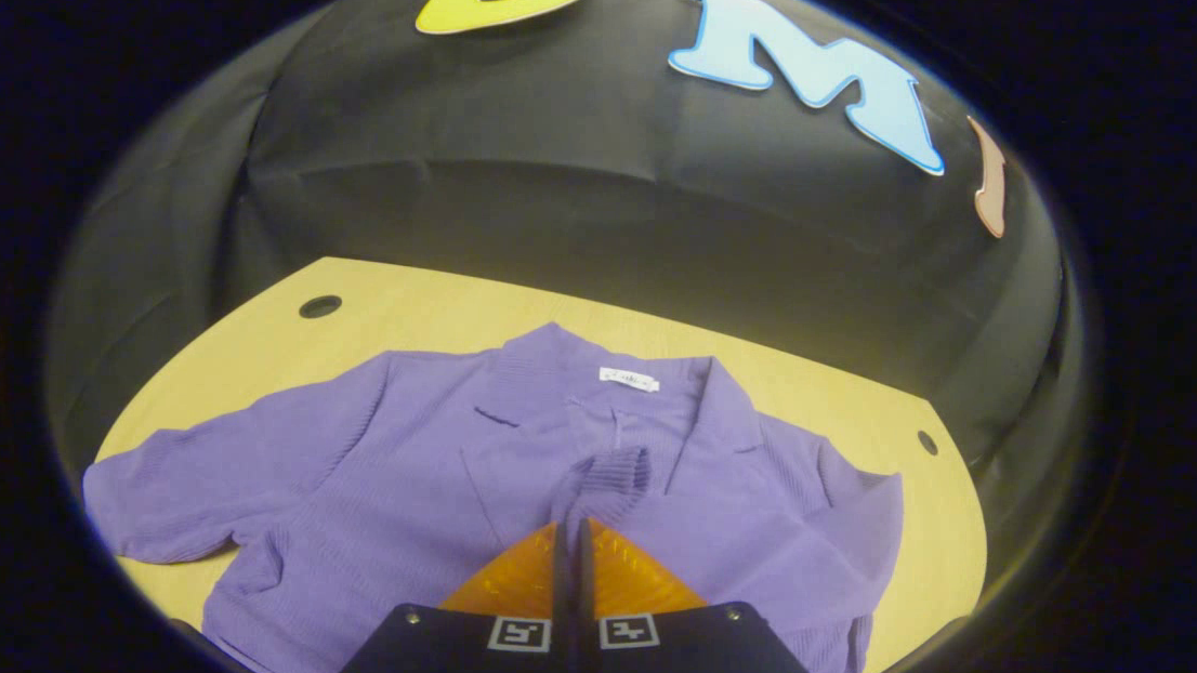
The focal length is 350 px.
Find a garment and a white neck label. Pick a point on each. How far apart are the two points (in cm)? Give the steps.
Garment: at (395, 486), depth ~ 17.4 cm
White neck label: at (628, 379), depth ~ 28.9 cm
Offset in the image plane ~ 16.5 cm
Depth offset = 28.9 - 17.4 = 11.5 cm
Total distance = sqrt(offset in the image plane**2 + depth offset**2) = sqrt(16.5**2 + 11.5**2) = 20.1 cm
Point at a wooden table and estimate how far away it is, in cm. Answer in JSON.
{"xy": [850, 410], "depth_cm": 31.6}
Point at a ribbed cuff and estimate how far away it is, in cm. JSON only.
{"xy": [612, 484], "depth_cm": 17.6}
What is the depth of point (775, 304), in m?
0.362
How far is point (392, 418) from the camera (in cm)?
21.5
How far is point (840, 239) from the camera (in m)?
0.280
